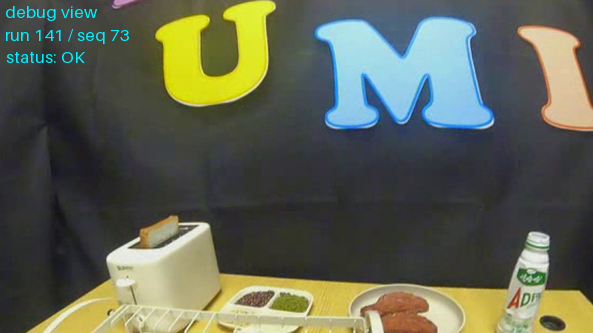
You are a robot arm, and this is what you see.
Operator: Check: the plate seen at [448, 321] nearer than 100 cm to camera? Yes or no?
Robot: yes
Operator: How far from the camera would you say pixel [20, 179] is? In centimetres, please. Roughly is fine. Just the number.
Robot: 78
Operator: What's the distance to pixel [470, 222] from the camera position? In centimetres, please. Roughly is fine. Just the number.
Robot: 67
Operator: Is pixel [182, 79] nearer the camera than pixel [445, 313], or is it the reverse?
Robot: pixel [445, 313]
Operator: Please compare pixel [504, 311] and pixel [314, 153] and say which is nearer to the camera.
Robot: pixel [504, 311]
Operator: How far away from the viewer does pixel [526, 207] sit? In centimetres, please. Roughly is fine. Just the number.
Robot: 64
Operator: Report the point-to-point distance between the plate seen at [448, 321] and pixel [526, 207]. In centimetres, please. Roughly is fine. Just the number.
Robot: 34
